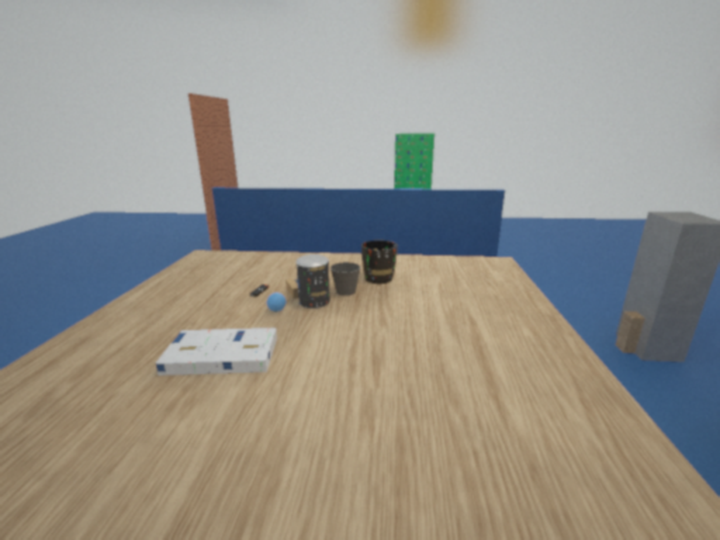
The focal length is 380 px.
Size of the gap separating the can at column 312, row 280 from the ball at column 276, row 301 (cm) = 3.2
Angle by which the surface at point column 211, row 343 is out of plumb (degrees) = 90
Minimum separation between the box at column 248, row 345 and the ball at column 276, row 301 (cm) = 10.1
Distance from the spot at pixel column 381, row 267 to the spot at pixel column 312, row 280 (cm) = 21.3
